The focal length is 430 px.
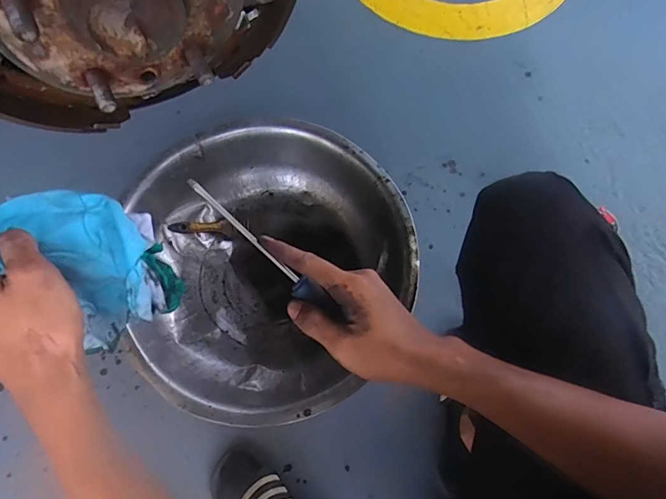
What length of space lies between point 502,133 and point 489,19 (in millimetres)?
253

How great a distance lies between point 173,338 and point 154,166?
0.302 m

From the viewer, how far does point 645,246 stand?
84.9 centimetres

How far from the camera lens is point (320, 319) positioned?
0.346 metres

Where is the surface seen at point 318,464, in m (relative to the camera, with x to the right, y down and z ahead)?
(-0.026, 0.371, 0.752)

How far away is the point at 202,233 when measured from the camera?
84.1cm

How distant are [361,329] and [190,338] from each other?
1.756ft

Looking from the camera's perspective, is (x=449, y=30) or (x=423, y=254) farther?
(x=449, y=30)

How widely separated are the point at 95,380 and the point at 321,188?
557 mm

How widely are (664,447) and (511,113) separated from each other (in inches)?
32.58

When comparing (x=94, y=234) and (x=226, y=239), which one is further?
(x=226, y=239)

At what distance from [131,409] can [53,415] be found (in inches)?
23.33

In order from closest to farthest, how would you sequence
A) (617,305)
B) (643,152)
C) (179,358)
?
(617,305), (179,358), (643,152)

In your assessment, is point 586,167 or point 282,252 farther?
point 586,167

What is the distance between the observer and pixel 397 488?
28.36 inches

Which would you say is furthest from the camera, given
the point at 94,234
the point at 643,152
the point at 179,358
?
the point at 643,152

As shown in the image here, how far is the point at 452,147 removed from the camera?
1.137 meters

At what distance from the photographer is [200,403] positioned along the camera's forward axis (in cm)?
63.2

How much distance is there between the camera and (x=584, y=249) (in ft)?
1.254

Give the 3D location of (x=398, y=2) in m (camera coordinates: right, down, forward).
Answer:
(0.152, -0.577, 1.016)

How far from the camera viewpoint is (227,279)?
0.849 meters

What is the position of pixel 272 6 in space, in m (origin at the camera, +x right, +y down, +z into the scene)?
(-0.047, -0.188, 0.336)

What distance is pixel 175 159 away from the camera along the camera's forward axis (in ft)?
2.448
